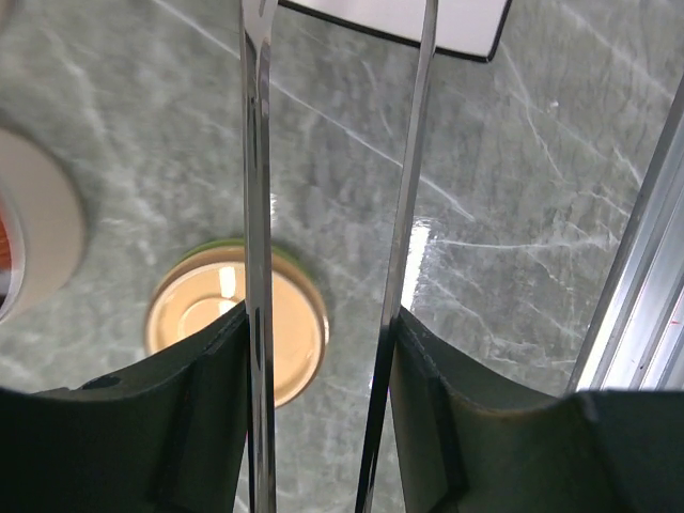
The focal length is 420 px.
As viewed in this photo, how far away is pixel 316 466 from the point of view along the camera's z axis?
1.049 feet

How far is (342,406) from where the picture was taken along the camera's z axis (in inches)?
12.06

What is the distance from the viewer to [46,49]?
0.238 metres

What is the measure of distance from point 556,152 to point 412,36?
118mm

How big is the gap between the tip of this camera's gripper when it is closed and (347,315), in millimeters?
140

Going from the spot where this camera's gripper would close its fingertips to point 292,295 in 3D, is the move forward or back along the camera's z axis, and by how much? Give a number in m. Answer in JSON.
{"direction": "forward", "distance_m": 0.103}

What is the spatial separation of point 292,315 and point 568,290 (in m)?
0.190

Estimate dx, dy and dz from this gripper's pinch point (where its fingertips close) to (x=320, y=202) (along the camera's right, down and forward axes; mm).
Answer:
(-7, -54, 117)

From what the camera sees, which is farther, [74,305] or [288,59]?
[74,305]

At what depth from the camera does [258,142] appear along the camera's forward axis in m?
0.255

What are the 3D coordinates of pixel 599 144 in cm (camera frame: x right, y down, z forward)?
(16.4, -7.2, 26.2)

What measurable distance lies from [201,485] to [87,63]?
0.252 meters

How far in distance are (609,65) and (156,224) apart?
0.973 ft

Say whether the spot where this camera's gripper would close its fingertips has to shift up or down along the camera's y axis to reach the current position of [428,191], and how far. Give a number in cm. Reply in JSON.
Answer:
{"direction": "up", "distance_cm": 6.1}

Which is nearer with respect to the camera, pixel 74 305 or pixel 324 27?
pixel 324 27

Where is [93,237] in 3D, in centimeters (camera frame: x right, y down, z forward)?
(-15.9, -1.4, 26.8)

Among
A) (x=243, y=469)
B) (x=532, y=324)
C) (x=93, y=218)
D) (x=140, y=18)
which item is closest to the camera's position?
(x=140, y=18)

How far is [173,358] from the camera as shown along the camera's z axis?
9.1 cm

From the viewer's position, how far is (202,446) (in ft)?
0.284

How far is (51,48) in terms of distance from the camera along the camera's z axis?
23.8cm

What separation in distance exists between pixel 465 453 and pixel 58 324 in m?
0.309

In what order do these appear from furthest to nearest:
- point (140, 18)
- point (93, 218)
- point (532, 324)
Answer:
point (532, 324), point (93, 218), point (140, 18)

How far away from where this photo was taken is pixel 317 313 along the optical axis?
0.847 feet

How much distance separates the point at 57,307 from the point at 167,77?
16.9cm

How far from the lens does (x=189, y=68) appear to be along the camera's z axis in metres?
0.243

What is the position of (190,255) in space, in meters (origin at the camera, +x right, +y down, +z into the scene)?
(-0.095, -0.002, 0.266)
